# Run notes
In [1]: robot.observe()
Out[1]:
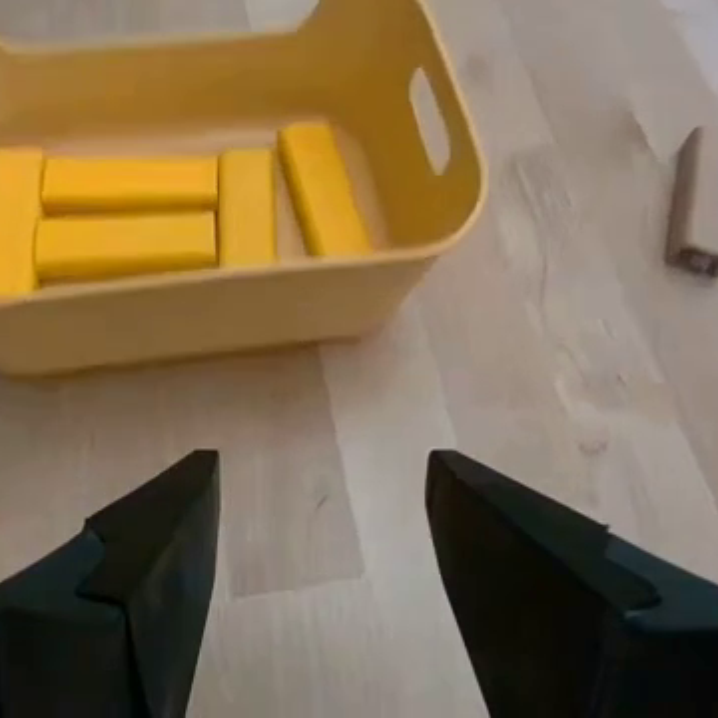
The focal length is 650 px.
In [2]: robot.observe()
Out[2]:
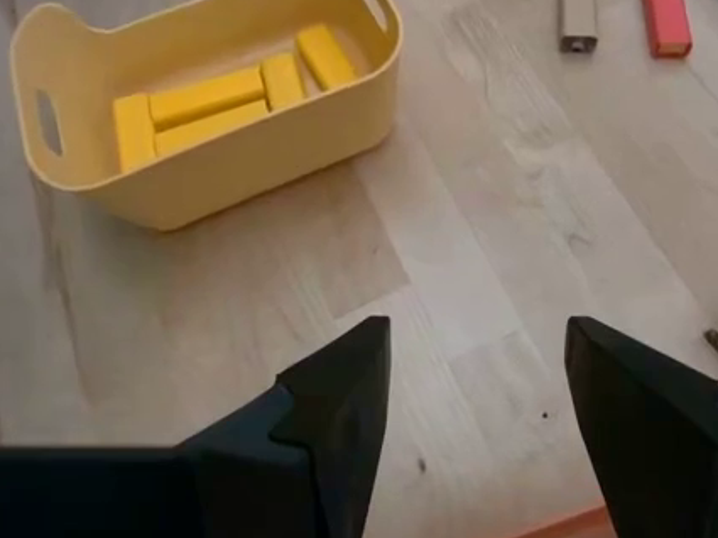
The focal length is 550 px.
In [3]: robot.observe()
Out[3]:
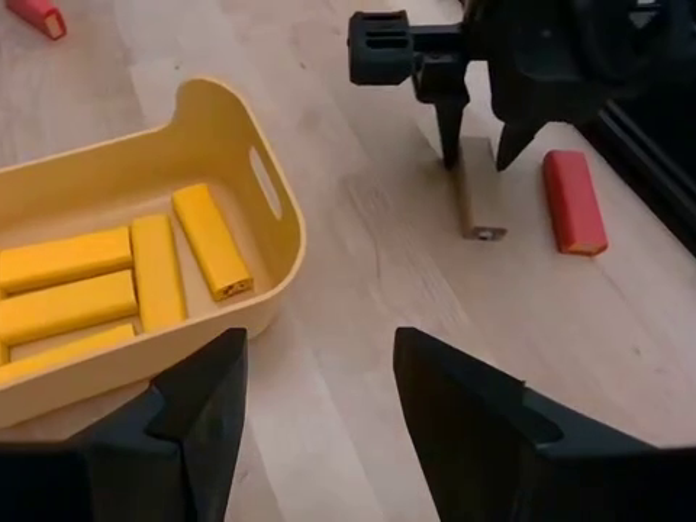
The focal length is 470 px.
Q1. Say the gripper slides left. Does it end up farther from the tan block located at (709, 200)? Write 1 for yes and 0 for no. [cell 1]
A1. 1

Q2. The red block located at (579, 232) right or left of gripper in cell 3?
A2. right

